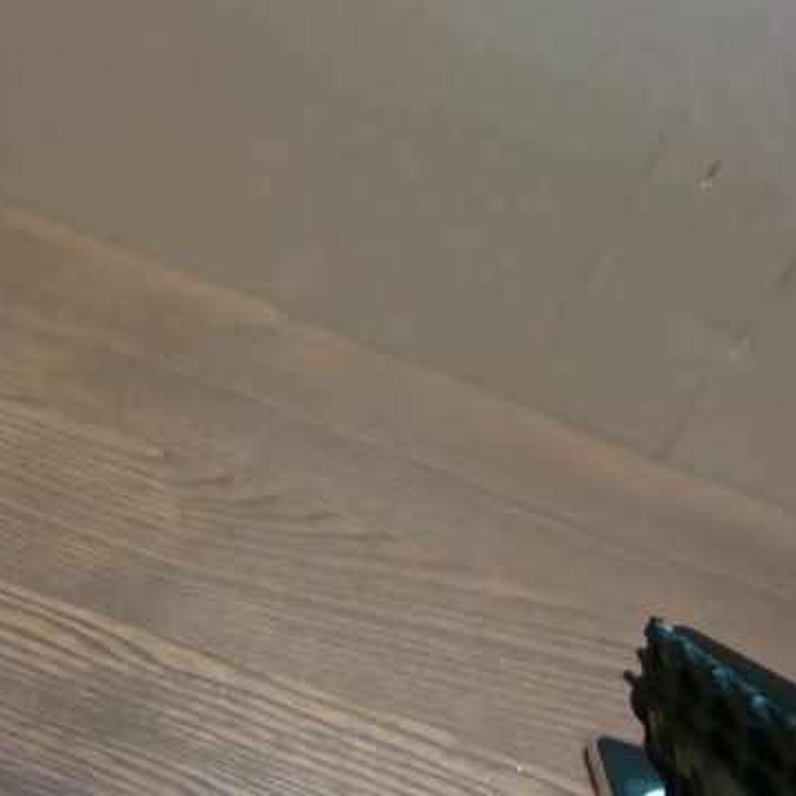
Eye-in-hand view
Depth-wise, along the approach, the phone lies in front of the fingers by 151 millimeters.
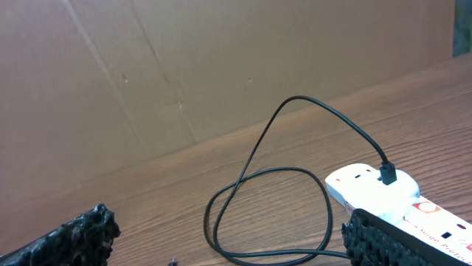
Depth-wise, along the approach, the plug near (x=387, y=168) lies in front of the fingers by 132 millimeters.
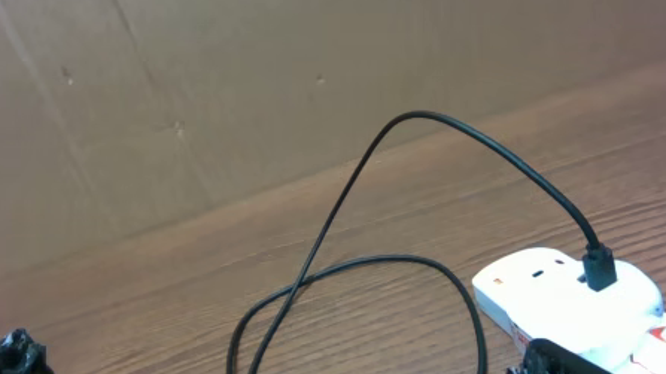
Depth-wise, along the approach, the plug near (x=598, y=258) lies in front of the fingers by 132 millimeters.
